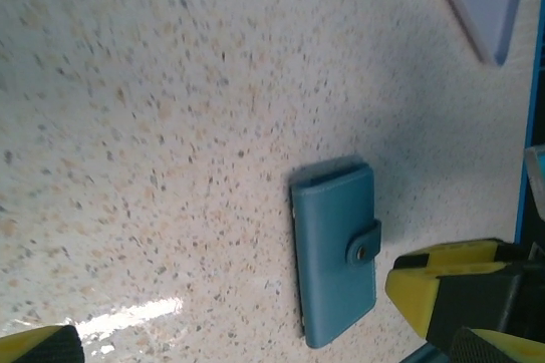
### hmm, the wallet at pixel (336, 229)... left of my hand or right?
Right.

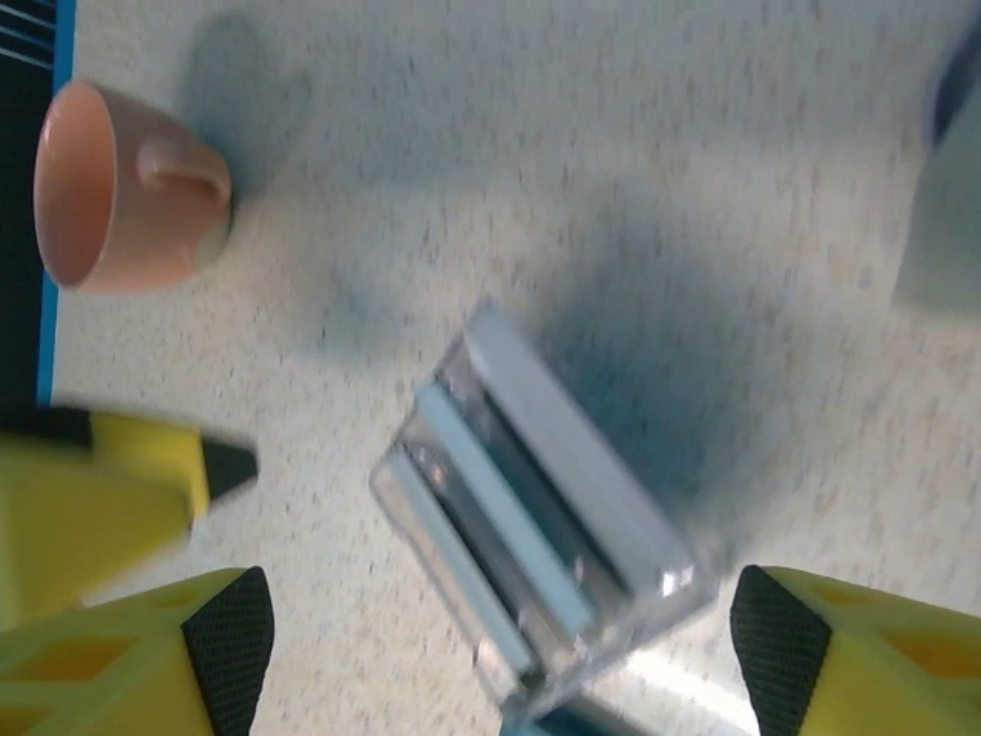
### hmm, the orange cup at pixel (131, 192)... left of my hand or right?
Left.

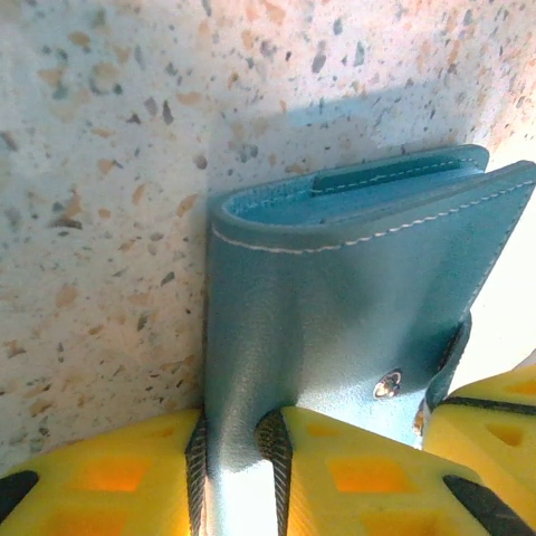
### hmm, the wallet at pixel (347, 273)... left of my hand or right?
Right.

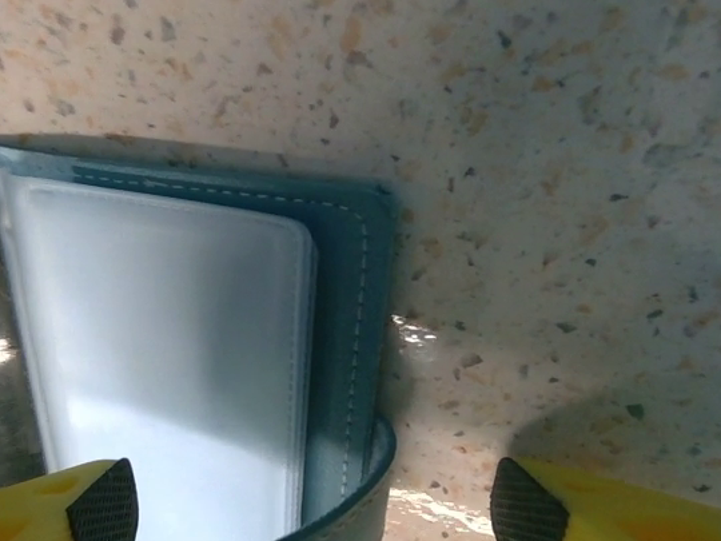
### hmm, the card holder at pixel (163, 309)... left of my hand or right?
Left.

